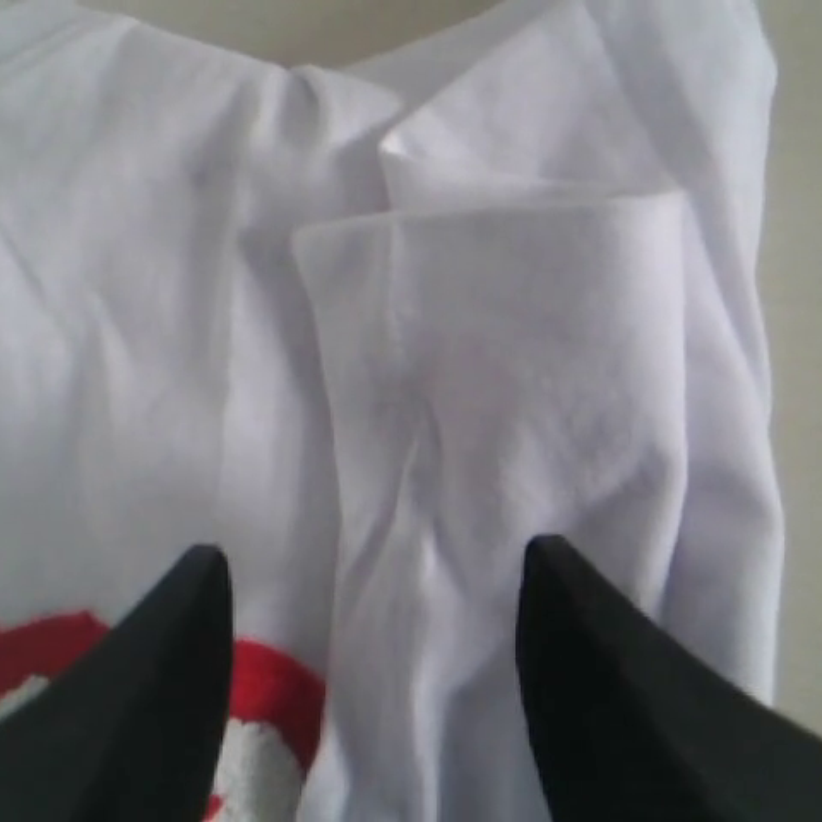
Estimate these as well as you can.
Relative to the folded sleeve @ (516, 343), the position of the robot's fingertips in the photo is lower.
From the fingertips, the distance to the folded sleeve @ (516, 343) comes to 5 cm.
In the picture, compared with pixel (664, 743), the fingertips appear higher.
